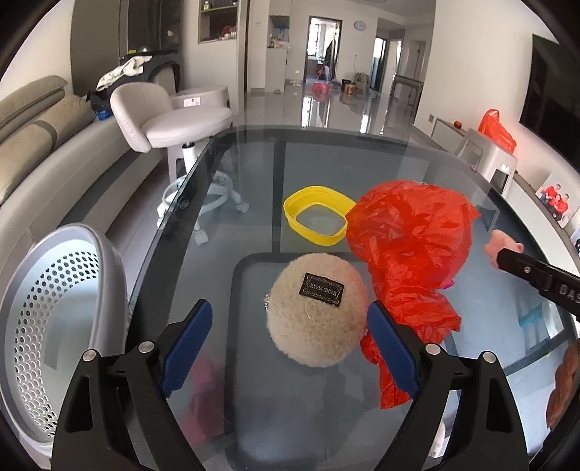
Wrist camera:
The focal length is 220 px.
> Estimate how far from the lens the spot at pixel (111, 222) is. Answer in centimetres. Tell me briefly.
61.1cm.
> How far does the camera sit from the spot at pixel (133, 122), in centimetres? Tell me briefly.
Close to 42.0cm.
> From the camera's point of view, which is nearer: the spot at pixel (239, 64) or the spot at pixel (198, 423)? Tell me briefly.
Should be the spot at pixel (198, 423).
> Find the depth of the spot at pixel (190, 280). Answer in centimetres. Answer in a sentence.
That's 18.2cm.
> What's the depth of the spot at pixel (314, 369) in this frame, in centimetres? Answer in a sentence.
I'd estimate 13.8cm.
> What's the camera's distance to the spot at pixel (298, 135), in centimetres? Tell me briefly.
About 43.6cm.
